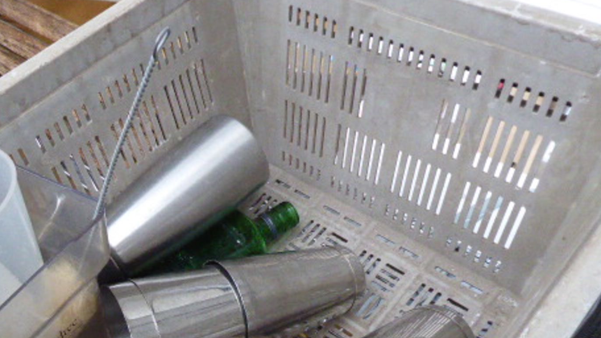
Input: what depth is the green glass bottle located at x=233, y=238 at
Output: 859 mm
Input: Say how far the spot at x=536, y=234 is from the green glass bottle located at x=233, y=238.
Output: 279 mm
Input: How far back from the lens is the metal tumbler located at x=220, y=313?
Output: 715 mm
